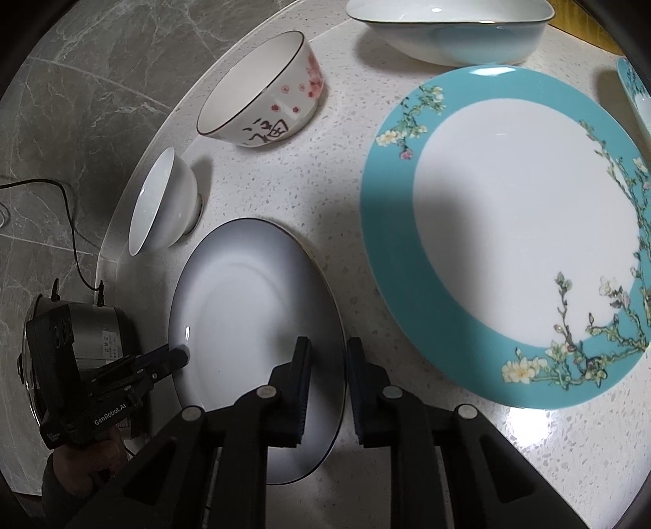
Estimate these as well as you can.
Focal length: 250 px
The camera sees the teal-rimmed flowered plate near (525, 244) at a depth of 8.6 centimetres.
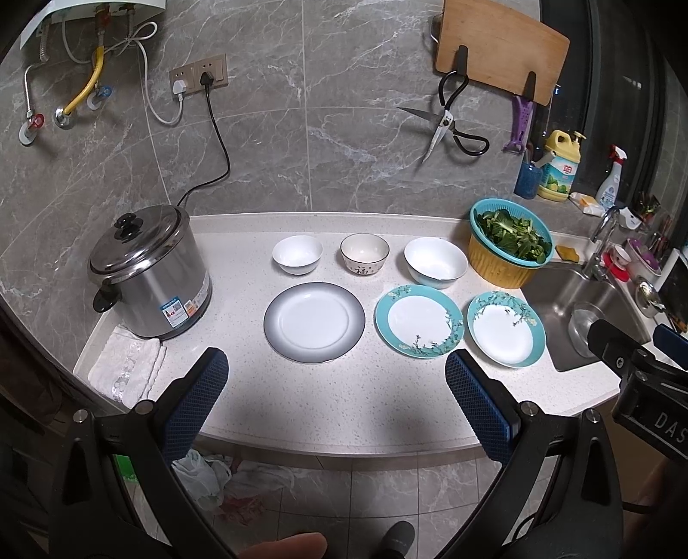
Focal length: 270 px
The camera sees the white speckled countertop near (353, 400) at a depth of 45.5 centimetres.
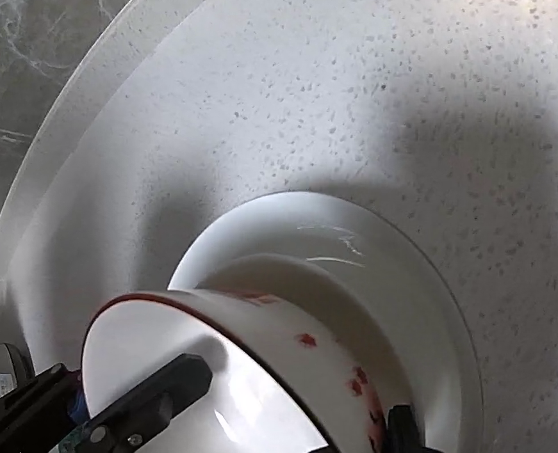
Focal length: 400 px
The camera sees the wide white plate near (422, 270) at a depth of 14.0 centimetres.
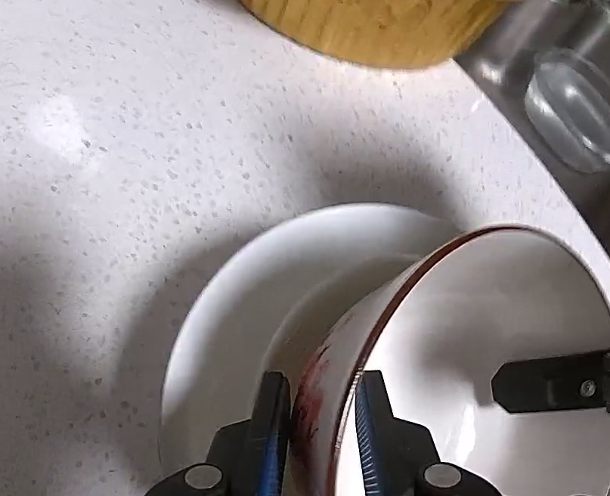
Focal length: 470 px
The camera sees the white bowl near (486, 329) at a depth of 17.6 centimetres.
